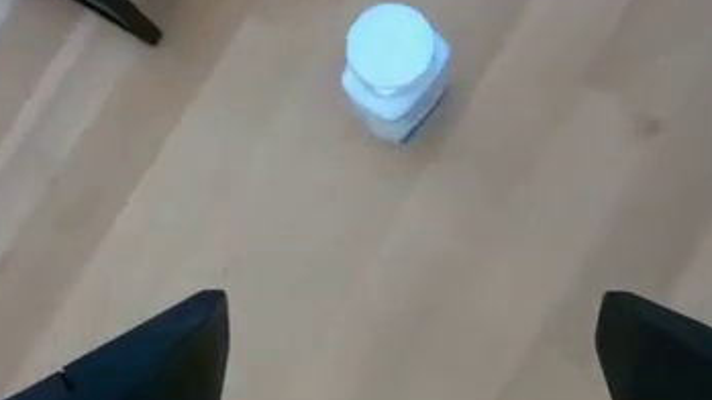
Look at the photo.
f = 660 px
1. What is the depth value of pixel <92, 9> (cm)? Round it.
Roughly 41 cm from the viewpoint.
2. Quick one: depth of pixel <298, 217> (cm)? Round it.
Roughly 37 cm from the viewpoint.
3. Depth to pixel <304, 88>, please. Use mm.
It's roughly 384 mm from the lens.
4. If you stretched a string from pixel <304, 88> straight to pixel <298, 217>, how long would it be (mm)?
About 75 mm.
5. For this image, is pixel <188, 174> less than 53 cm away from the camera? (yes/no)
yes
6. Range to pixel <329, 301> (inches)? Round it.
It's 14 in away.
